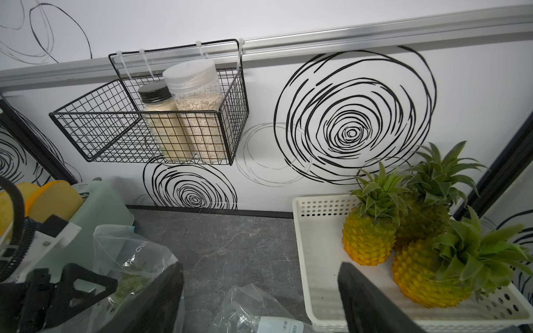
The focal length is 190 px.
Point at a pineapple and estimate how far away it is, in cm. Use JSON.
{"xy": [372, 220], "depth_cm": 36.2}
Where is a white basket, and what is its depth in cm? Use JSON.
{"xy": [324, 231], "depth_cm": 49.3}
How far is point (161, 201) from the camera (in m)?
0.658
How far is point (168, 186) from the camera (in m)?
0.615
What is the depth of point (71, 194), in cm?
42.5
